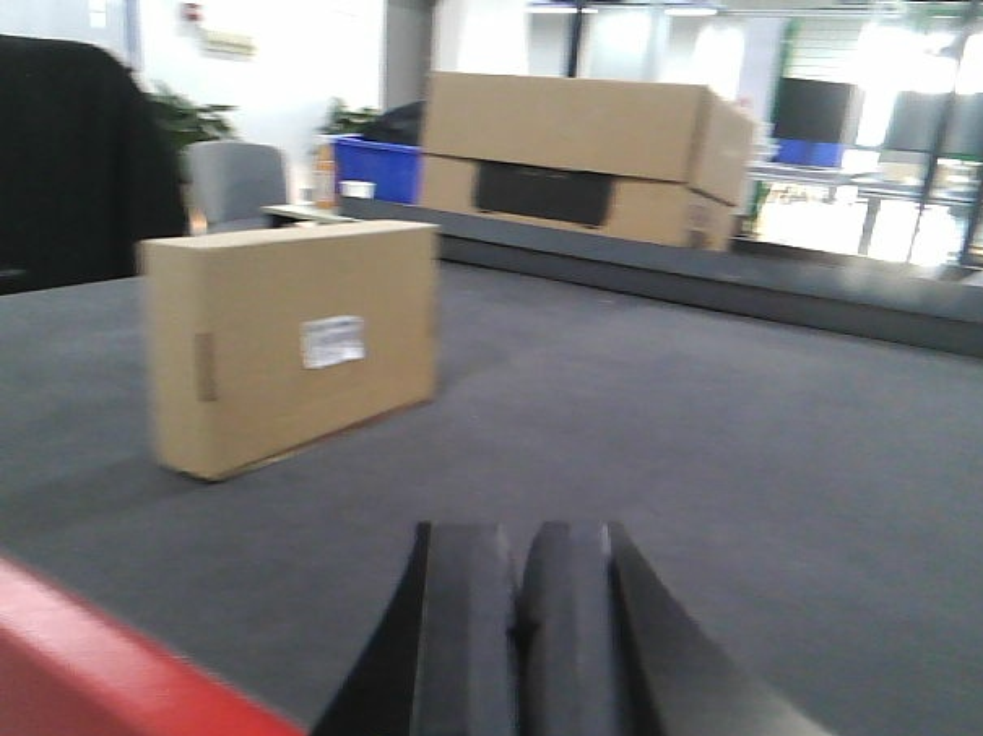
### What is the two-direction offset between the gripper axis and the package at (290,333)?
Left by 14.8 centimeters / down by 10.1 centimeters

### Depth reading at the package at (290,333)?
Approximately 53.4 centimeters

